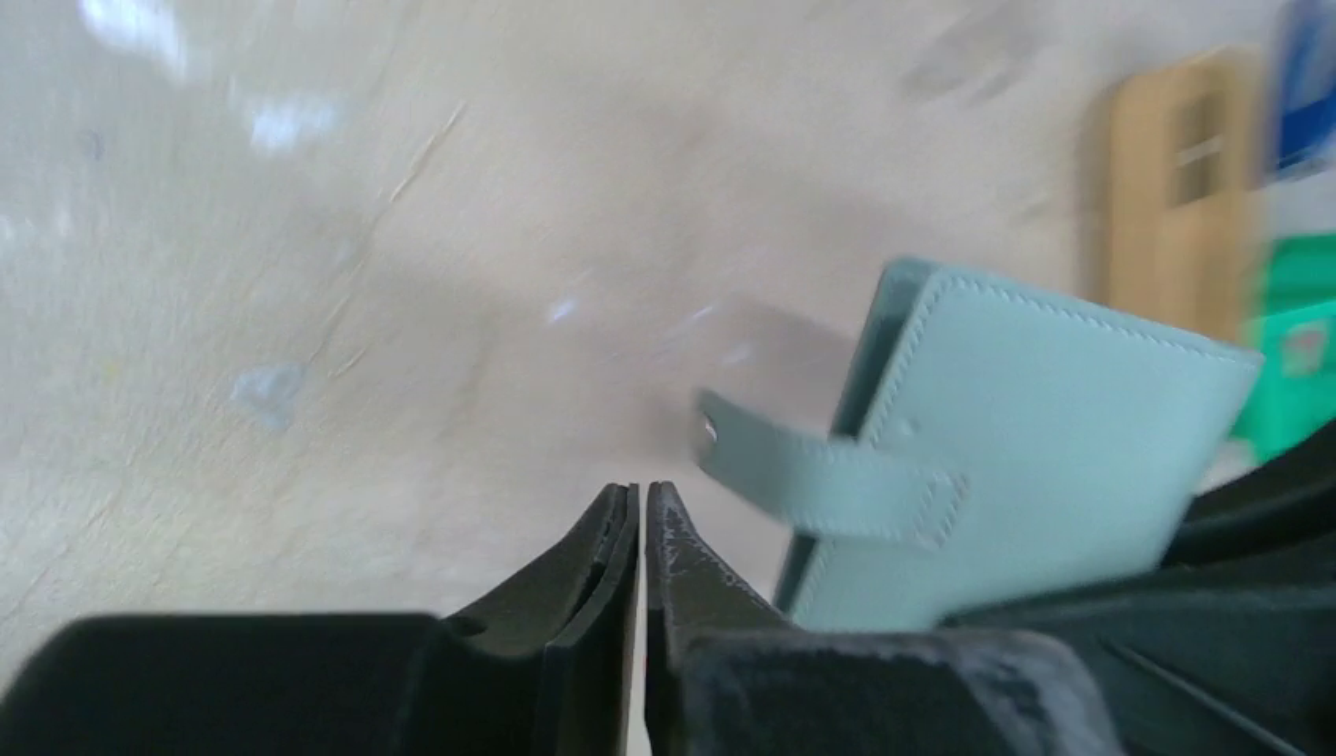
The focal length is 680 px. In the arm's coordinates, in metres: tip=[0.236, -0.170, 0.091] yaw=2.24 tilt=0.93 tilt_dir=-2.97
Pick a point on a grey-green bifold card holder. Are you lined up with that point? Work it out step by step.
Grey-green bifold card holder: at (999, 476)
Where the gripper would land if lowered vertically: (515, 451)
Offset right in the picture ~ 0.071 m
Offset up in the picture ~ 0.004 m
Picture right, in the arm's axes = (cos(yaw), sin(yaw)) = (cos(2.24), sin(2.24)) = (-0.620, 0.784)
Picture up, in the arm's axes = (-sin(yaw), cos(yaw)) = (-0.784, -0.620)
Move = offset right * picture right + offset up * picture up = 0.071 * (-0.620, 0.784) + 0.004 * (-0.784, -0.620) = (-0.047, 0.053) m
New position = tip + move = (0.236, -0.170) + (-0.047, 0.053) = (0.189, -0.117) m
Distance to move = sqrt((-0.047)**2 + 0.053**2) = 0.071 m
Lined up (within 0.02 m)? 0.071 >= 0.02, so no
